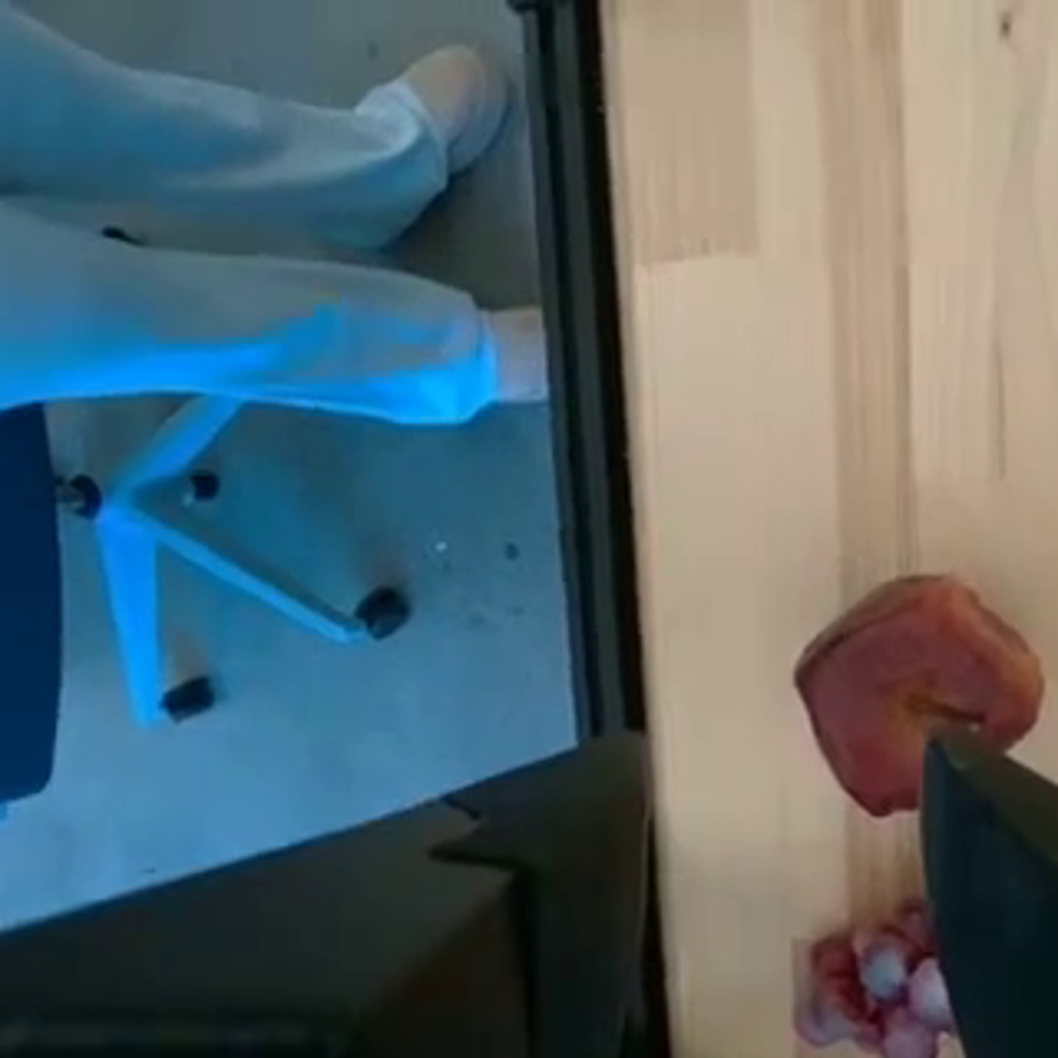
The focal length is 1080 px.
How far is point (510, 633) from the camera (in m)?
1.272
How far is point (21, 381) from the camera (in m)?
0.722
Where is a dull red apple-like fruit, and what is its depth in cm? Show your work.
Pixel: (917, 666)
Endpoints: (820, 747), (1006, 626)
Span in pixels = √((1006 − 820)² + (747 − 626)²) = 222 px
Actual span ≈ 5.7 cm
Distance = focal length × actual span ÷ span in pixels = 1080 × 5.7 ÷ 222 = 27.7 cm
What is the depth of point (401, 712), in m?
1.345
